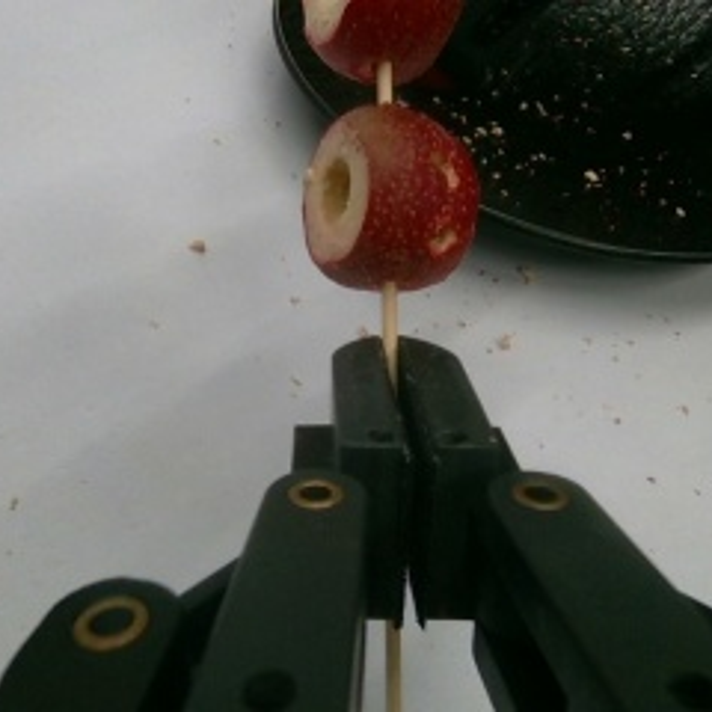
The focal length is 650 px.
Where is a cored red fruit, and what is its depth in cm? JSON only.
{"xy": [390, 209], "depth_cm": 9.0}
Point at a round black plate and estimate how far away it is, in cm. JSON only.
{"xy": [639, 111], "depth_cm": 24.0}
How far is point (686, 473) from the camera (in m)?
0.164
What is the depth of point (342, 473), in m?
0.079
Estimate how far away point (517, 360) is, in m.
0.176
